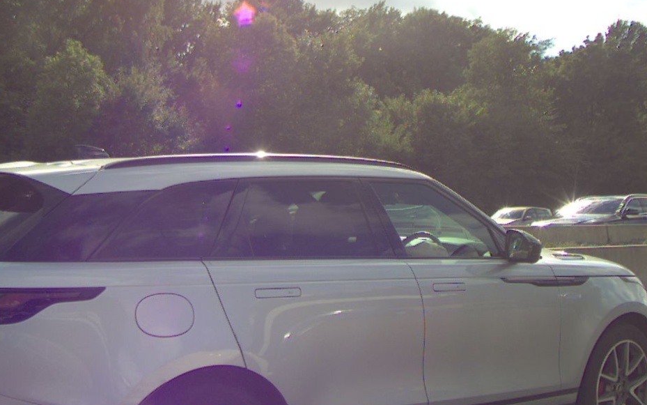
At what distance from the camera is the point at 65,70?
1319 inches

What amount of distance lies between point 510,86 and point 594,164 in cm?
1062

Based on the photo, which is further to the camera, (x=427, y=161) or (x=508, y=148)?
(x=508, y=148)

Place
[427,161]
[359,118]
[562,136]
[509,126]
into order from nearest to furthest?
[359,118]
[427,161]
[509,126]
[562,136]

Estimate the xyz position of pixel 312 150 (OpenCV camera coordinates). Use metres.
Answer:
(-0.80, -3.02, 42.05)

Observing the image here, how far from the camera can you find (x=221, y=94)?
4031 centimetres

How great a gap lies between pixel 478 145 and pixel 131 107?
1052 inches

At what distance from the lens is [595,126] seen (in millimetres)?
61817

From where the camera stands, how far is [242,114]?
3973 centimetres

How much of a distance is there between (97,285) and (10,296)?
33 centimetres

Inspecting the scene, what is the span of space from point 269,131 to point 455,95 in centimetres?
1807

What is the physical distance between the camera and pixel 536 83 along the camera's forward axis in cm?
5935

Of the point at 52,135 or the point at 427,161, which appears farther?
the point at 427,161

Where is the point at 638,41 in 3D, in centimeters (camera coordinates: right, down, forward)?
(2815, -1411, 6765)

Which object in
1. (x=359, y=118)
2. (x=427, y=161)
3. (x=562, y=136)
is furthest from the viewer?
(x=562, y=136)

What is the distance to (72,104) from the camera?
3316 centimetres

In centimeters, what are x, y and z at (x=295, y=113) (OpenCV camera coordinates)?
(-179, -511, 4148)

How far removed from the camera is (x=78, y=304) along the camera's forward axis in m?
2.25

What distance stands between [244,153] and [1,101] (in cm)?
1691

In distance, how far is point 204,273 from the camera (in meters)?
2.64

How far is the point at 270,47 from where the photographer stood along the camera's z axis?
138 feet

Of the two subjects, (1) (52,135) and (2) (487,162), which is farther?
(2) (487,162)

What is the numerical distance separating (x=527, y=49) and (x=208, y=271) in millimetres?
58857
